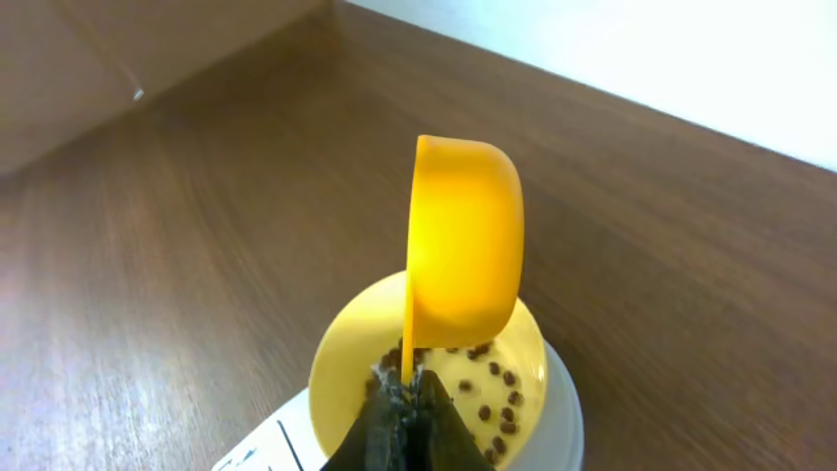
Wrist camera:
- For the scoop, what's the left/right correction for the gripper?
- 12 millimetres to the right
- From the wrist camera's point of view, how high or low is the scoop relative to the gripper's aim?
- 27 millimetres up
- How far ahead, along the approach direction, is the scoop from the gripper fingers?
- 16 millimetres
